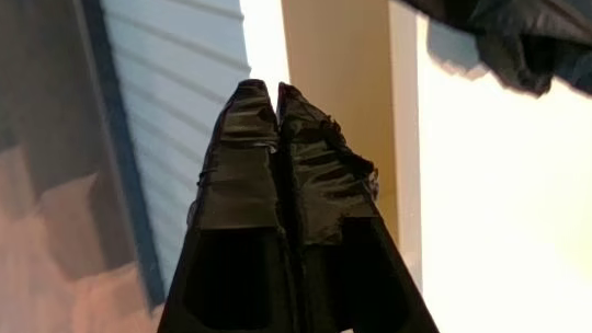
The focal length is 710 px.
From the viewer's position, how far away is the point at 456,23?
287 millimetres

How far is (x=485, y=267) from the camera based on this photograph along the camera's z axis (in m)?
0.420

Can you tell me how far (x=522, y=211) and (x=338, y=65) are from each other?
139 millimetres

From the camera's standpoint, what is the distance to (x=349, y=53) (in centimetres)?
37.2

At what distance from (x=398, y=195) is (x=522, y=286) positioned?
12.5cm

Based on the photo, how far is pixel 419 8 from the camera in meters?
0.286

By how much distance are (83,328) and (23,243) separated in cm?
13.3

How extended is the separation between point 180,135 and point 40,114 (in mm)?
347

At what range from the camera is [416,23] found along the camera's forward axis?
1.069 ft

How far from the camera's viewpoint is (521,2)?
27.8cm

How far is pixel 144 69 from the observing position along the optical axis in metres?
0.370

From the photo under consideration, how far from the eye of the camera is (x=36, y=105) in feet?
2.125

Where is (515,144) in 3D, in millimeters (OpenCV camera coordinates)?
(117, -13, 399)

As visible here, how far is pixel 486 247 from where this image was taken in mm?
415

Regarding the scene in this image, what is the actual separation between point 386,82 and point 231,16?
0.107m

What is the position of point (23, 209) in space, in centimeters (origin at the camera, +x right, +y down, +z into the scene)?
(-27.1, 4.3, 67.6)

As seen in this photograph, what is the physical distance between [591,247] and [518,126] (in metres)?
0.141

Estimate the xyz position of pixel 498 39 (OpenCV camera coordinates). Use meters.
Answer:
(0.083, -0.053, 0.304)
